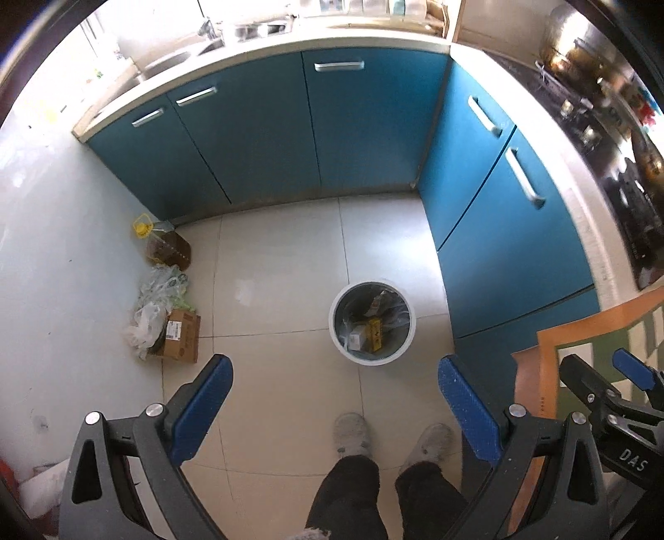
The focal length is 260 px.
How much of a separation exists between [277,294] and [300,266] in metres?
0.14

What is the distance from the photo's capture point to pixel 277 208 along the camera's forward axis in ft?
3.69

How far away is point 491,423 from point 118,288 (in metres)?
1.09

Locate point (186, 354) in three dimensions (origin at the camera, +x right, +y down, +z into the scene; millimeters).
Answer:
(-570, 273, 849)

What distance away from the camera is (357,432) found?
79.1 cm

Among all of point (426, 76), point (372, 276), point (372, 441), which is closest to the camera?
point (426, 76)

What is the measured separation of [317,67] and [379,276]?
779 mm

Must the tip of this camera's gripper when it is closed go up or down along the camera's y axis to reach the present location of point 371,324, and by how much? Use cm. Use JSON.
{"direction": "down", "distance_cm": 10.3}

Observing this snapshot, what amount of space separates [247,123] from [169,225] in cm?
73.4

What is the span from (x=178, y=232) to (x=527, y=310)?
1.44 m

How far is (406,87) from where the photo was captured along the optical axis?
57.0 centimetres

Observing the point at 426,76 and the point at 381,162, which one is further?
the point at 381,162

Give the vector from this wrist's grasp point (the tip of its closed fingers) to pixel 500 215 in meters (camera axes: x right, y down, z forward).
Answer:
(0.403, -0.200, 0.363)

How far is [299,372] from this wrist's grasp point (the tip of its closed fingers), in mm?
835

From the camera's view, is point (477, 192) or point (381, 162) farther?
point (381, 162)

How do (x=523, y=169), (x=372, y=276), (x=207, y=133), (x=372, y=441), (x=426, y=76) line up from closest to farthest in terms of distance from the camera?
(x=523, y=169), (x=426, y=76), (x=207, y=133), (x=372, y=441), (x=372, y=276)

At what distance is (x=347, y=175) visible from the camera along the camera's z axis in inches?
38.40

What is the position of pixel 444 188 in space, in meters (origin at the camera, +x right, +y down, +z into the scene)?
(0.391, -0.332, 0.773)

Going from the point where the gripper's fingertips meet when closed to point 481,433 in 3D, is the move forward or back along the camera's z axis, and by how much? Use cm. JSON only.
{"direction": "back", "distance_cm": 6.0}

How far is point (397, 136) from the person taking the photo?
0.78 m

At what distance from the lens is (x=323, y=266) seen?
102.4 cm

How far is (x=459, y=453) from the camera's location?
29.73 inches

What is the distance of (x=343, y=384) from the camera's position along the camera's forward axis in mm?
883

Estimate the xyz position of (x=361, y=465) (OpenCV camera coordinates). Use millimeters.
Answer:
(93, 562, 639)

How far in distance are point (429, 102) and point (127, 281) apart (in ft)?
4.20

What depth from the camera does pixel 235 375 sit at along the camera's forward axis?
2.973 feet

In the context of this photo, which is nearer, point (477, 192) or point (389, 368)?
point (477, 192)
